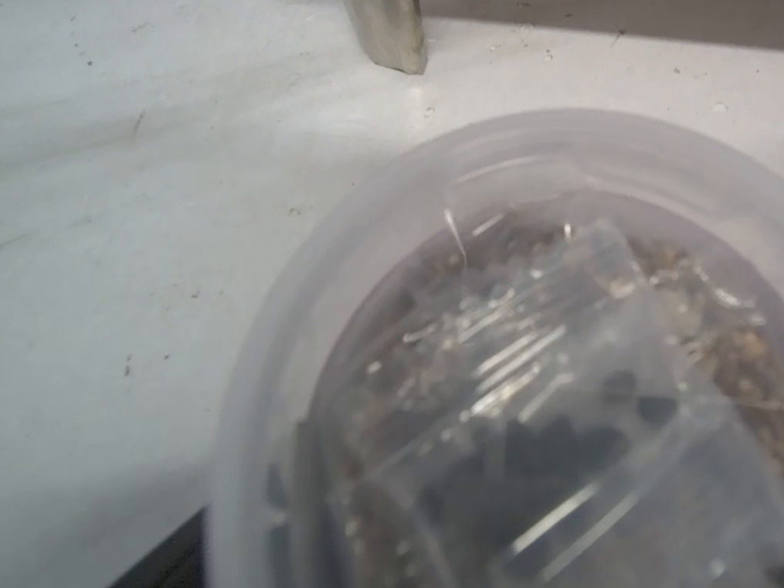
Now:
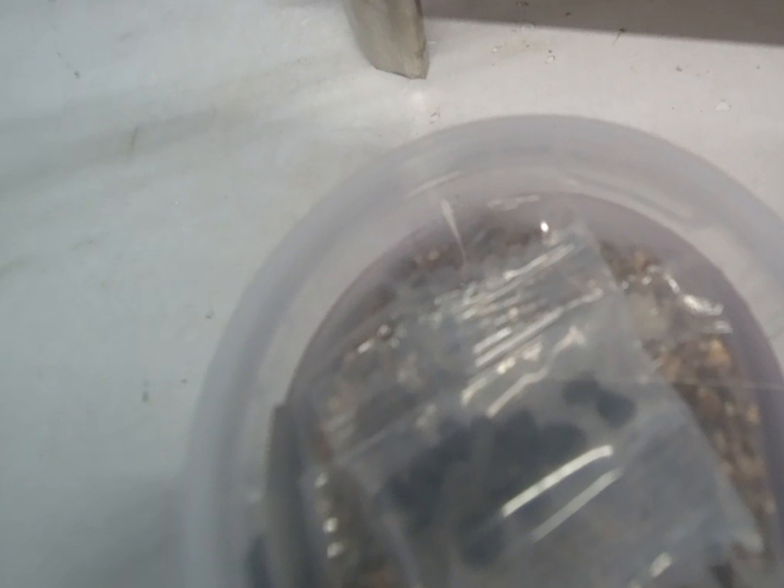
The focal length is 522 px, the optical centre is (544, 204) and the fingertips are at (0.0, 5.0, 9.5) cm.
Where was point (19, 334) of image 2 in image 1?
[13, 305]
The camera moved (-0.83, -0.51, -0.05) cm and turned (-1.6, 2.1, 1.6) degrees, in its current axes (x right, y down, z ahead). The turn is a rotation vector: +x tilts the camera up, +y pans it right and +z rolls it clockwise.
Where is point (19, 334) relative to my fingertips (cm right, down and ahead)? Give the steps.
In image 1: (13, 305)
Lens distortion: small
With the camera's turn undone = (13, 305) rotated by (1.6, -2.1, -1.6) degrees = (-21, 309)
Shift in x = -21 − 19 = -40 px
Pixels from centre = -21 − 544 = -565 px
Depth = (focal length × move right − pixels from centre × move ahead) ÷ shift = (522 × (-0.83) − (-565) × (-0.05)) ÷ (-40) = (-433.26 − 28.25) ÷ (-40) = -461.51 ÷ (-40) = 11.5 cm
Right of the camera ≈ -11.6 cm
Down from the camera ≈ 2.7 cm
From the fingertips = (right, down, depth) − fingertips = (-11.6, 2.7, 11.5) − (0.0, 5.0, 9.5) = (-11.6, -2.3, 2.0) cm
If I closed now, would that point be between the fingertips? no
